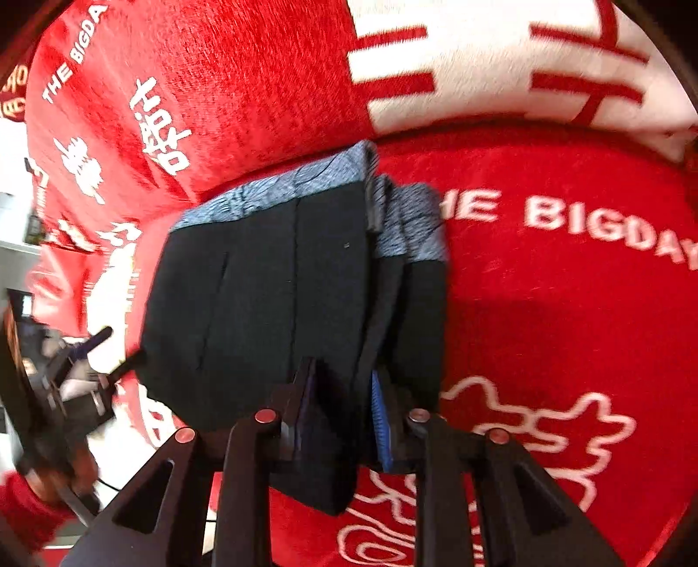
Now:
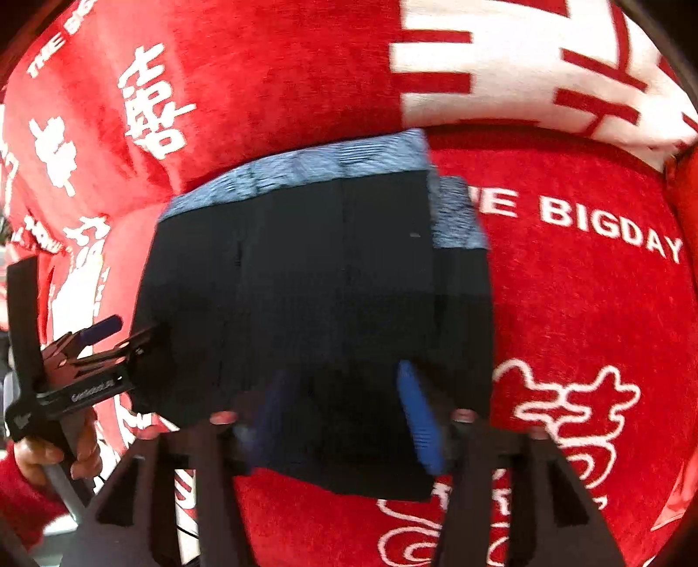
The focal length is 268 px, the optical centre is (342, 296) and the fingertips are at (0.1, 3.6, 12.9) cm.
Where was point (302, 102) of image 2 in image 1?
[279, 121]
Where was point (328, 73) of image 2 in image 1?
[295, 93]
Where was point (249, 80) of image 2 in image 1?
[230, 105]
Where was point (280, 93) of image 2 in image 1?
[258, 115]
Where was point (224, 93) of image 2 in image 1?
[212, 119]
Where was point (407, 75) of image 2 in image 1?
[367, 84]
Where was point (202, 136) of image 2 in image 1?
[203, 156]
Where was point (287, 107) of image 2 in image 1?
[267, 128]
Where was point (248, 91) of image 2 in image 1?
[231, 116]
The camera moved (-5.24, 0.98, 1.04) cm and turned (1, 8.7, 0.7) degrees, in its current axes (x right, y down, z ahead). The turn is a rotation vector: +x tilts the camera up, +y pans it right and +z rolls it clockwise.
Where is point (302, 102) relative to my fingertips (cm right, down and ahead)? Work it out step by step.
Match in image 1: (279, 121)
Lens distortion: too large to triangulate
Depth by eye ≈ 16.9 cm
Right of the camera ≈ -3.1 cm
Down from the camera ≈ -15.4 cm
Offset = (right, down, depth) − fingertips = (-3.1, -15.4, 16.9) − (0.1, 3.6, 12.9) = (-3.2, -19.0, 4.0) cm
Would the fingertips close on that exact spot? no
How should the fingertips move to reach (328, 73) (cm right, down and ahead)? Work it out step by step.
Match in image 1: (295, 93)
Lens distortion: too large to triangulate
Depth by eye ≈ 14.6 cm
Right of the camera ≈ -1.1 cm
Down from the camera ≈ -16.4 cm
Offset = (right, down, depth) − fingertips = (-1.1, -16.4, 14.6) − (0.1, 3.6, 12.9) = (-1.2, -20.0, 1.7) cm
Would the fingertips close on that exact spot? no
